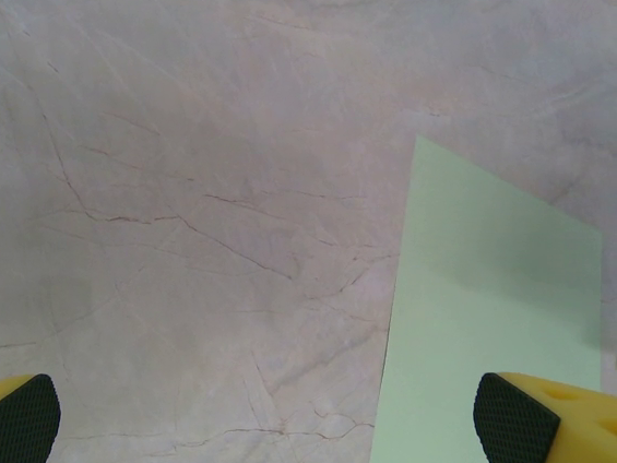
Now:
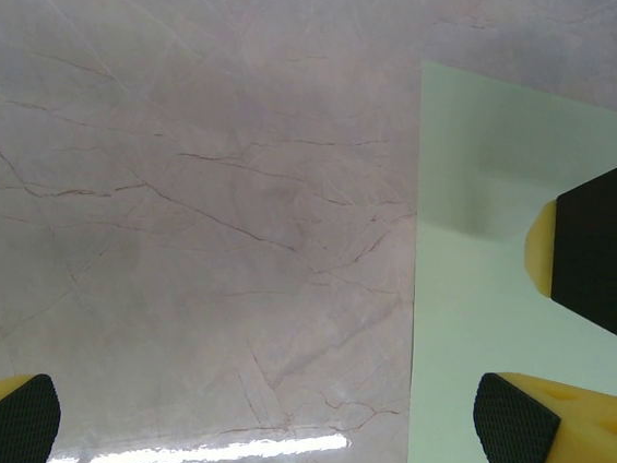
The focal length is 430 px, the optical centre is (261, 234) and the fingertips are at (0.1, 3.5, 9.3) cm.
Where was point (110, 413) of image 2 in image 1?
[137, 406]
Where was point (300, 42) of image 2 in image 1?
[300, 117]
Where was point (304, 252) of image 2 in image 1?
[299, 281]
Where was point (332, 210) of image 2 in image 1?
[322, 248]
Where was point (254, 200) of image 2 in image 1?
[261, 236]
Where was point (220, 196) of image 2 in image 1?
[235, 230]
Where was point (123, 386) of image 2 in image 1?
[150, 382]
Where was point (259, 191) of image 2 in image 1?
[265, 229]
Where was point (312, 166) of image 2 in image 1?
[307, 212]
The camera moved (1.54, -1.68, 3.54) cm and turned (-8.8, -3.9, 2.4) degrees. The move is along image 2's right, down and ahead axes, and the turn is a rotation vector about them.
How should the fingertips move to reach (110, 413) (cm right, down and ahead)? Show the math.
In image 1: (137, 406)
Lens distortion: small
Corrected for the turn = (137, 406) rotated by (8.8, 3.9, -2.4) degrees = (179, 335)
Shift in y = 335 − 413 = -78 px
Pixels from centre = 335 − 234 = 101 px
Depth = (focal length × move down − pixels from centre × move ahead) / shift = (430 × (-1.68) − 101 × 3.54) / (-78) = (-722.4 − 357.54) / (-78) = -1079.94 / (-78) = 13.8 cm
Right of the camera = (x − centre x) × depth / focal length = (110 − 261) × 13.8 / 430 = -4.8 cm
Down from the camera = (y − centre y) × depth / focal length = (413 − 234) × 13.8 / 430 = 5.7 cm
Offset = (right, down, depth) − fingertips = (-4.8, 5.7, 13.8) − (0.1, 3.5, 9.3) = (-4.9, 2.2, 4.5) cm
Between the fingers? no
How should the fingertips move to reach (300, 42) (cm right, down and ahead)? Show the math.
In image 1: (300, 117)
Lens distortion: small
Corrected for the turn = (300, 117) rotated by (8.8, 3.9, -2.4) degrees = (326, 39)
Shift in x = 326 − 300 = 26 px
Pixels from centre = 326 − 261 = 65 px
Depth = (focal length × move right − pixels from centre × move ahead) / shift = (430 × 1.54 − 65 × 3.54) / 26 = (662.2 − 230.1) / 26 = 432.1 / 26 = 16.6 cm
Right of the camera = (x − centre x) × depth / focal length = (300 − 261) × 16.6 / 430 = 1.5 cm
Down from the camera = (y − centre y) × depth / focal length = (42 − 234) × 16.6 / 430 = -7.4 cm
Offset = (right, down, depth) − fingertips = (1.5, -7.4, 16.6) − (0.1, 3.5, 9.3) = (1.4, -10.9, 7.3) cm
Between the fingers? no
